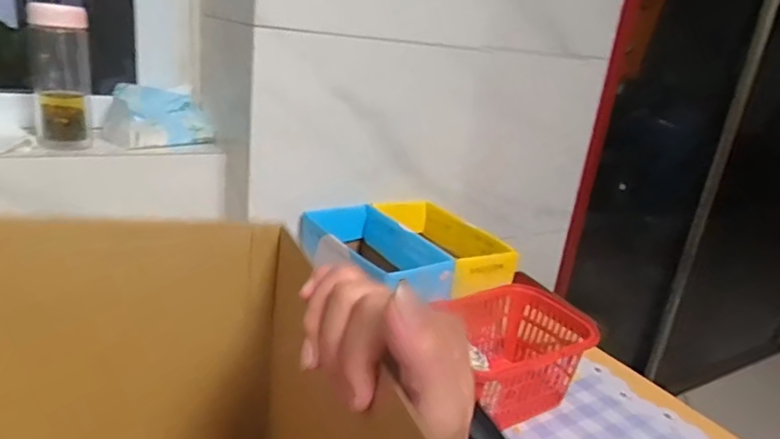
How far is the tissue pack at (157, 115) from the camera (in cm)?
83.5
